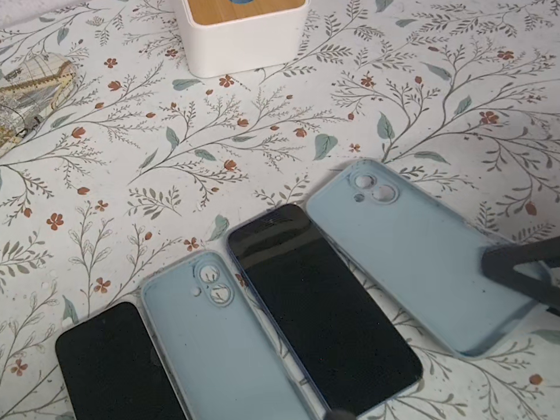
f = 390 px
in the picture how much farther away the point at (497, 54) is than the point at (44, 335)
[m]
0.233 m.
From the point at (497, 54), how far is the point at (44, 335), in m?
0.511 m.
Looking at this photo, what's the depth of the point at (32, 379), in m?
0.251 m.
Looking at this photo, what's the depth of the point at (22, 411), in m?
0.239 m.
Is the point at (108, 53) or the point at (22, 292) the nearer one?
The point at (22, 292).
